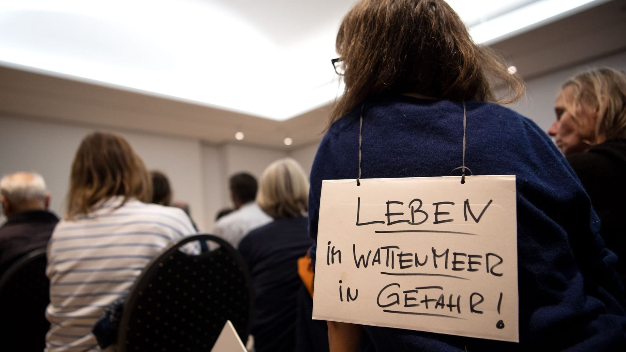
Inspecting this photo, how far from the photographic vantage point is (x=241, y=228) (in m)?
2.11

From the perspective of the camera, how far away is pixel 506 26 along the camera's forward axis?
2350 millimetres

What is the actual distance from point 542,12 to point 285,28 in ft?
6.44

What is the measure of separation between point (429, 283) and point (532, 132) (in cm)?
25

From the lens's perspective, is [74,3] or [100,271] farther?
[74,3]

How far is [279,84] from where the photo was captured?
12.2 ft

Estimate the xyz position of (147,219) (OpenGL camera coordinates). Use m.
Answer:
(-0.48, -0.13, -0.93)

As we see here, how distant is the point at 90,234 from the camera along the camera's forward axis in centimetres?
92

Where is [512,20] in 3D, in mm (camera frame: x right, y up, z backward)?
(1465, 1144, -2330)

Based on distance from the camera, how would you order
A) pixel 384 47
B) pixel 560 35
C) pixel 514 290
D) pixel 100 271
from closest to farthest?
pixel 514 290 < pixel 384 47 < pixel 100 271 < pixel 560 35

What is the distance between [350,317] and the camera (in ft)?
1.32

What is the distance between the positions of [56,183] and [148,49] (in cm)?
199

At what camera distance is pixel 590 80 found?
924mm

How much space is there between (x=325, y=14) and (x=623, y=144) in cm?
239

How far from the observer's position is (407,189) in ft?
1.30

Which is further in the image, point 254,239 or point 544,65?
point 544,65

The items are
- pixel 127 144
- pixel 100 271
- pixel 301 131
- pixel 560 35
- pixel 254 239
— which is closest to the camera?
pixel 100 271

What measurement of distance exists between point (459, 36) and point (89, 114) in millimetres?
3968

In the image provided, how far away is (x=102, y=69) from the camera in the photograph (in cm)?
282

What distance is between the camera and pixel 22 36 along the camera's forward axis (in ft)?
8.06

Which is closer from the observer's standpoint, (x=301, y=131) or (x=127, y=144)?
(x=127, y=144)

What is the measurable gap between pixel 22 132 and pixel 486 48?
4.49 metres

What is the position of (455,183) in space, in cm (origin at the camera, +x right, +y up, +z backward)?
(17, -1, -38)
